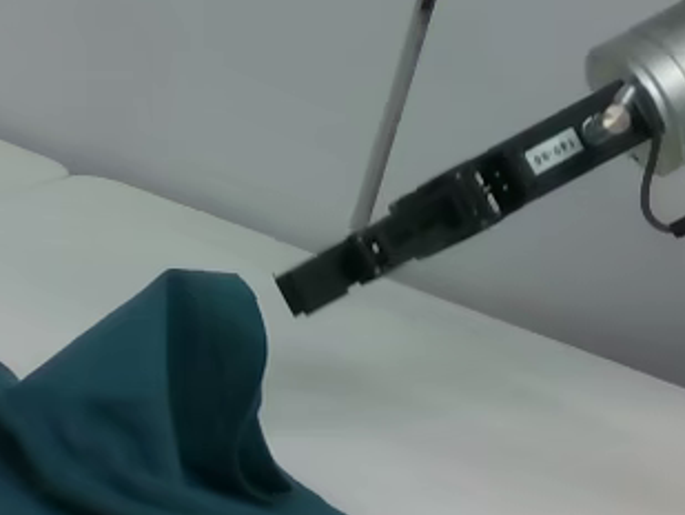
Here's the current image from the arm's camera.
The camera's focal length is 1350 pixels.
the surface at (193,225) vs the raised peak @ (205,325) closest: raised peak @ (205,325)
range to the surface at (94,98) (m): 0.874
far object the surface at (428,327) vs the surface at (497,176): surface at (428,327)
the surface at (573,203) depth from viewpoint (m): 0.807
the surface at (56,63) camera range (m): 0.875
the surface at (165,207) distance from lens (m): 0.838
